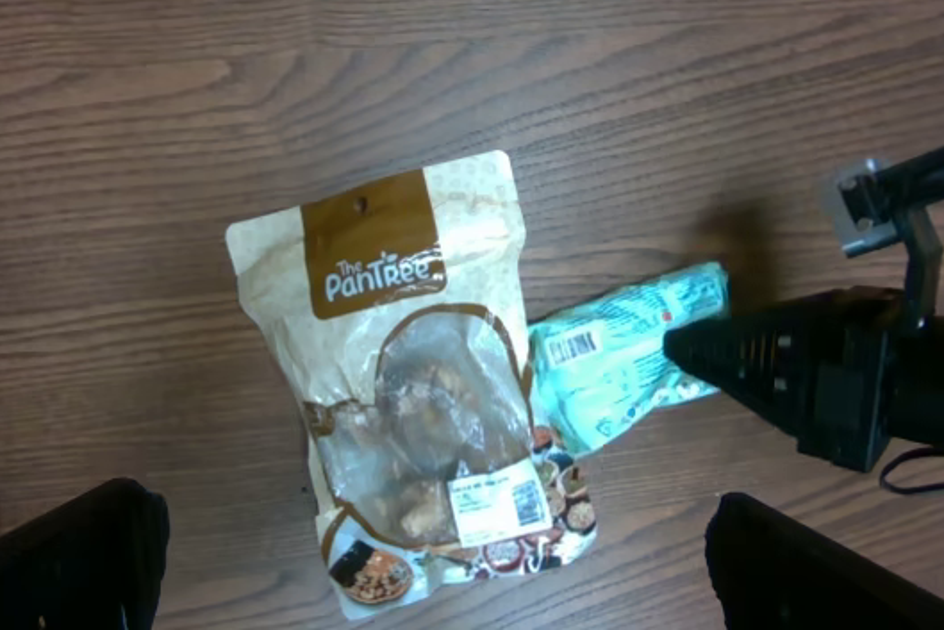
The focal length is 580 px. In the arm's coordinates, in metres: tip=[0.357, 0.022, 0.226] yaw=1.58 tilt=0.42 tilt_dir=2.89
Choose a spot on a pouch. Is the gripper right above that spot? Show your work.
Pouch: at (416, 381)
Spot straight below the gripper: (388, 355)
Offset right in the picture: about 0.015 m
Offset up in the picture: about -0.013 m
Picture right, in the arm's axes = (cos(yaw), sin(yaw)) = (cos(1.58), sin(1.58)) = (-0.009, 1.000)
Picture up, in the arm's axes = (-sin(yaw), cos(yaw)) = (-1.000, -0.009)
Move = offset right * picture right + offset up * picture up = 0.015 * (-0.009, 1.000) + (-0.013) * (-1.000, -0.009) = (0.013, 0.015) m
New position = tip + move = (0.357, 0.022) + (0.013, 0.015) = (0.370, 0.037) m
Length of the move = sqrt(0.013^2 + 0.015^2) = 0.01985 m
Lined up (within 0.02 m)? 0.01985 < 0.02, so yes
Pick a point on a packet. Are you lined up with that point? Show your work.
Packet: at (620, 352)
Spot straight below the gripper: (388, 355)
Offset right in the picture: about 0.128 m
Offset up in the picture: about 0.000 m
Picture right, in the arm's axes = (cos(yaw), sin(yaw)) = (cos(1.58), sin(1.58)) = (-0.009, 1.000)
Picture up, in the arm's axes = (-sin(yaw), cos(yaw)) = (-1.000, -0.009)
Move = offset right * picture right + offset up * picture up = 0.128 * (-0.009, 1.000) + 0.000 * (-1.000, -0.009) = (-0.001, 0.128) m
New position = tip + move = (0.357, 0.022) + (-0.001, 0.128) = (0.356, 0.150) m
Length of the move = sqrt((-0.001)^2 + 0.128^2) = 0.128 m
Lined up (within 0.02 m)? 0.128 >= 0.02, so no
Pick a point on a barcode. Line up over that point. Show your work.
Barcode: at (573, 347)
Spot straight below the gripper: (388, 355)
Offset right in the picture: about 0.102 m
Offset up in the picture: about 0.002 m
Picture right, in the arm's axes = (cos(yaw), sin(yaw)) = (cos(1.58), sin(1.58)) = (-0.009, 1.000)
Picture up, in the arm's axes = (-sin(yaw), cos(yaw)) = (-1.000, -0.009)
Move = offset right * picture right + offset up * picture up = 0.102 * (-0.009, 1.000) + 0.002 * (-1.000, -0.009) = (-0.003, 0.102) m
New position = tip + move = (0.357, 0.022) + (-0.003, 0.102) = (0.354, 0.124) m
Length of the move = sqrt((-0.003)^2 + 0.102^2) = 0.102 m
Lined up to begin with (within 0.02 m)? 0.102 >= 0.02, so no
